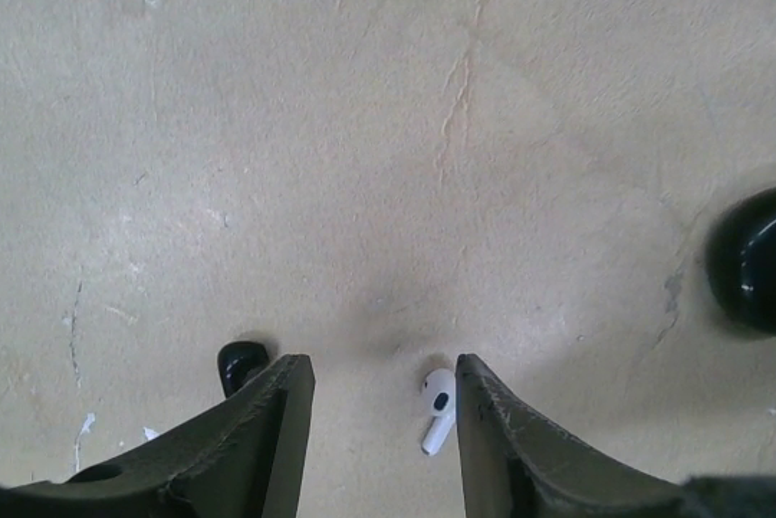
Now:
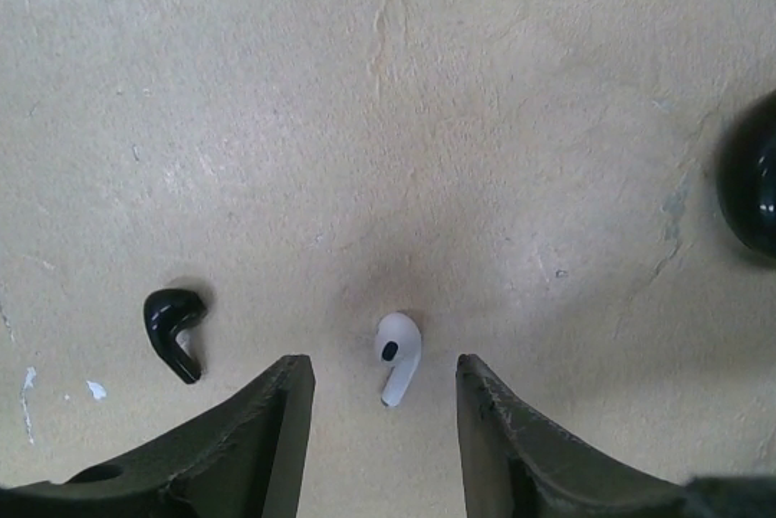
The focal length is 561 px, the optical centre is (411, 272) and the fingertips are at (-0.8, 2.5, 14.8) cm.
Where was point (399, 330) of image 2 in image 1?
[444, 384]
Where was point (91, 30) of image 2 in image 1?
[204, 118]
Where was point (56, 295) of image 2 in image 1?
[130, 344]
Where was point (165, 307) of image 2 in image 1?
[238, 359]
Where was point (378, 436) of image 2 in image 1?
[414, 484]
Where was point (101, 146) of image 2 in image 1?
[196, 212]
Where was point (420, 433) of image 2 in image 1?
[452, 481]
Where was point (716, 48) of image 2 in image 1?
[704, 163]
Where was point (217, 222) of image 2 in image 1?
[290, 283]
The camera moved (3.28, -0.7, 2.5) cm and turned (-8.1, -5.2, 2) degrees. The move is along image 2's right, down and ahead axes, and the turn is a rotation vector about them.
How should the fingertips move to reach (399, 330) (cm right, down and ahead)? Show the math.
Same point in image 1: (444, 384)
Lens distortion: small
With the camera's turn undone = (444, 384) rotated by (8.1, 5.2, -2) degrees = (497, 302)
Shift in x = 497 - 399 = 98 px
Pixels from centre = 497 - 411 = 86 px
Depth = (focal length · move right - pixels from centre · move ahead) / shift = (561 · 3.28 - 86 · 2.5) / 98 = (1840.08 - 215) / 98 = 1625.08 / 98 = 16.6 cm
Right of the camera = (x - centre x) · depth / focal length = (399 - 411) · 16.6 / 561 = -0.4 cm
Down from the camera = (y - centre y) · depth / focal length = (330 - 272) · 16.6 / 561 = 1.7 cm
Offset = (right, down, depth) - fingertips = (-0.4, 1.7, 16.6) - (-0.8, 2.5, 14.8) = (0.4, -0.8, 1.8) cm
Between the fingers? no
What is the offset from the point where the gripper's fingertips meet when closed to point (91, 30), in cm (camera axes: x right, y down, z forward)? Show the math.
Same point in image 1: (204, 118)
Lens distortion: small
With the camera's turn undone = (204, 118) rotated by (8.1, 5.2, -2) degrees = (245, 42)
Shift in x = 245 - 91 = 154 px
Pixels from centre = 245 - 411 = -166 px
Depth = (focal length · move right - pixels from centre · move ahead) / shift = (561 · 3.28 - (-166) · 2.5) / 154 = (1840.08 - (-415)) / 154 = 2255.08 / 154 = 14.6 cm
Right of the camera = (x - centre x) · depth / focal length = (91 - 411) · 14.6 / 561 = -8.3 cm
Down from the camera = (y - centre y) · depth / focal length = (30 - 272) · 14.6 / 561 = -6.3 cm
Offset = (right, down, depth) - fingertips = (-8.3, -6.3, 14.6) - (-0.8, 2.5, 14.8) = (-7.5, -8.8, -0.2) cm
Between the fingers? no
